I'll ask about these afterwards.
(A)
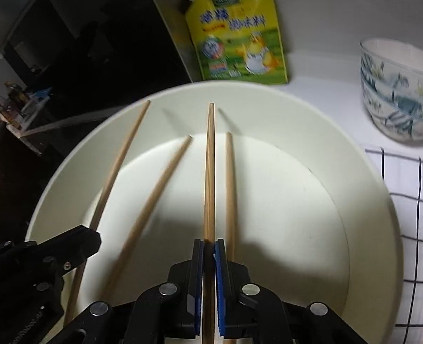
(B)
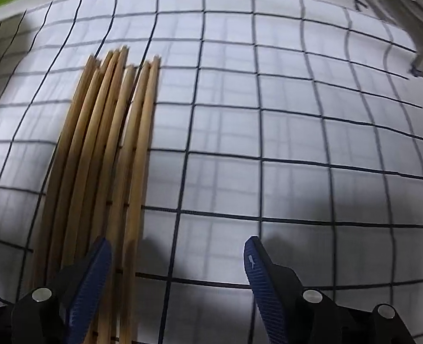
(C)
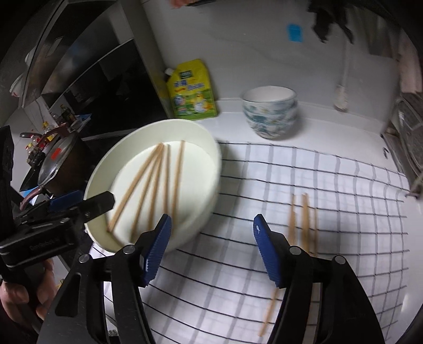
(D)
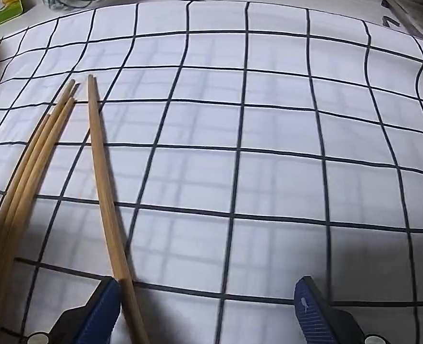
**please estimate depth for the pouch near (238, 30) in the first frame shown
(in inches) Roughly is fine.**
approx. 10 in

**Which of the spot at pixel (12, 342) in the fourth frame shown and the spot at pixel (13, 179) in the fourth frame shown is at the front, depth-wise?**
the spot at pixel (12, 342) in the fourth frame shown

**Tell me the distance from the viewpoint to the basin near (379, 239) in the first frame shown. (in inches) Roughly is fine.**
approx. 3 in

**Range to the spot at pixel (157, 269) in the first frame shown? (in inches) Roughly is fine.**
approx. 6 in

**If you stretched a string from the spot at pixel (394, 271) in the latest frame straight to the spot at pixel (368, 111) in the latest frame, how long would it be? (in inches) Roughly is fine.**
approx. 4 in

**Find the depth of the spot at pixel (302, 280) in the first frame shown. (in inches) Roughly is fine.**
approx. 5 in

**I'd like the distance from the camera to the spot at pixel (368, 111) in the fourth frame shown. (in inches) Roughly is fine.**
approx. 7 in

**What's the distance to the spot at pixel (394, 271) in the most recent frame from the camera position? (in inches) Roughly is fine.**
approx. 5 in

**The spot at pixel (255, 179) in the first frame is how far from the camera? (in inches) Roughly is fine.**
approx. 7 in

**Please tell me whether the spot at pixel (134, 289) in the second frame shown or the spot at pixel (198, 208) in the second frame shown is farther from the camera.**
the spot at pixel (198, 208) in the second frame shown

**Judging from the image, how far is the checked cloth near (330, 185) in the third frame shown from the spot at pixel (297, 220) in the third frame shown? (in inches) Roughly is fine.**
approx. 4 in

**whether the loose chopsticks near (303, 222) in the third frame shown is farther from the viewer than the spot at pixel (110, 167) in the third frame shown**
nope

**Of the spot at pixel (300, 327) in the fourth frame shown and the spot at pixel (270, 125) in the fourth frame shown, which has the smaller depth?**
the spot at pixel (300, 327) in the fourth frame shown

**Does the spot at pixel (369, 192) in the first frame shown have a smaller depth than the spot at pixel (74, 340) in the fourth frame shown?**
nope

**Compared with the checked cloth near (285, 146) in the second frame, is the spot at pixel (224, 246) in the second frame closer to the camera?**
yep

